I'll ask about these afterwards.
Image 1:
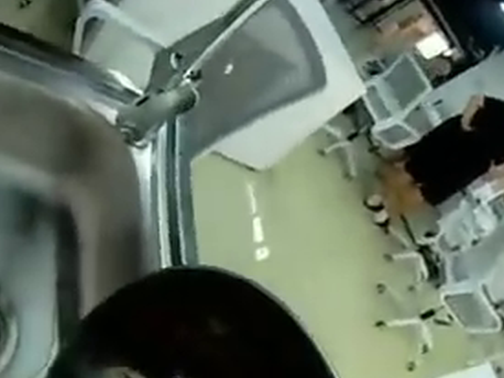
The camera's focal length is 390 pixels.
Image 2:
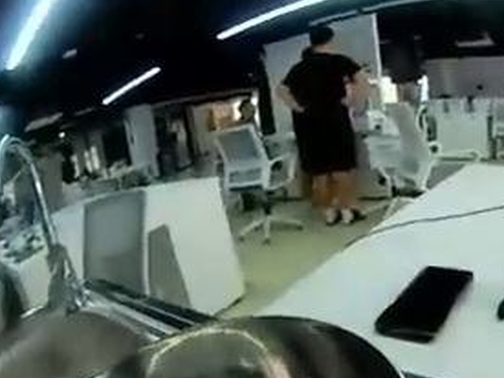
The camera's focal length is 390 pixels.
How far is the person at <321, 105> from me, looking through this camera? About 10 ft.
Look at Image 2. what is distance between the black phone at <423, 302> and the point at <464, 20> About 17 ft.
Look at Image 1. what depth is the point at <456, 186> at About 9 ft.
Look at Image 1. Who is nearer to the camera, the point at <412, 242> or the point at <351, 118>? The point at <412, 242>.
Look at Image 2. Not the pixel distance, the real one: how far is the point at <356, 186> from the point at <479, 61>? About 10 ft.
